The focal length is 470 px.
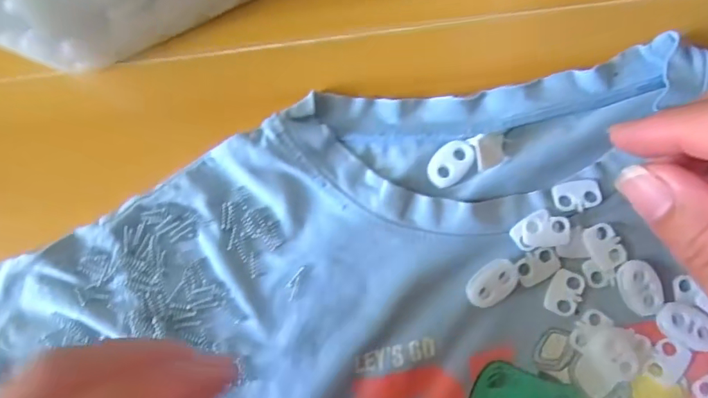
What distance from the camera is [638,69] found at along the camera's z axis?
0.669 feet

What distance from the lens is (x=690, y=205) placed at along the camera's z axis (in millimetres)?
129

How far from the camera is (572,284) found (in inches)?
7.60

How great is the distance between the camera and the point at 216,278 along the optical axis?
209 millimetres

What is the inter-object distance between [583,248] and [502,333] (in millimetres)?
48

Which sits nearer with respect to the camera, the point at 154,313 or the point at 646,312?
the point at 646,312

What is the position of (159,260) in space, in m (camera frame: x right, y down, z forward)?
(-0.088, 0.028, 0.212)

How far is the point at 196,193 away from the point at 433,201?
106mm

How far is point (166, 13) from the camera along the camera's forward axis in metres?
0.207

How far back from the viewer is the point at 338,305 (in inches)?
8.05

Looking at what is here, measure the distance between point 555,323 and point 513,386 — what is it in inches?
1.21

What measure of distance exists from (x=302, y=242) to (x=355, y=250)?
0.94 inches

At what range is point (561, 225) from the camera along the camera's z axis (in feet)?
0.629

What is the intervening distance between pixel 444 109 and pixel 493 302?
0.086m

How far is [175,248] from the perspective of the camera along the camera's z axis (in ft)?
0.698

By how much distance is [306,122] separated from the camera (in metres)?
0.209

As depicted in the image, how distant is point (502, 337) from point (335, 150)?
4.21 inches

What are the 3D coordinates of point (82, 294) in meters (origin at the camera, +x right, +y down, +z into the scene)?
(-0.123, 0.043, 0.213)

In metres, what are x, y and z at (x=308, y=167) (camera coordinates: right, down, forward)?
(-0.020, -0.014, 0.208)
